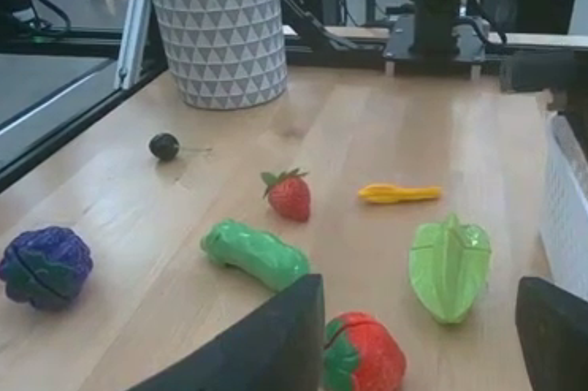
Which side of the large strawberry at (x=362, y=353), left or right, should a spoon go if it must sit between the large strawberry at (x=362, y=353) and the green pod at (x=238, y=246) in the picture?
Left

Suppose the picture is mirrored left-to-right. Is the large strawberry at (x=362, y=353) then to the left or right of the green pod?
Left

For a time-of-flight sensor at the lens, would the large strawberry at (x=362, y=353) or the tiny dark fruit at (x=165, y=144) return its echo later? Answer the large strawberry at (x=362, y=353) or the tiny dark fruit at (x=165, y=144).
The tiny dark fruit

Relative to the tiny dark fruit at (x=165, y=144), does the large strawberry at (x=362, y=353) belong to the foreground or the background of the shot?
The foreground

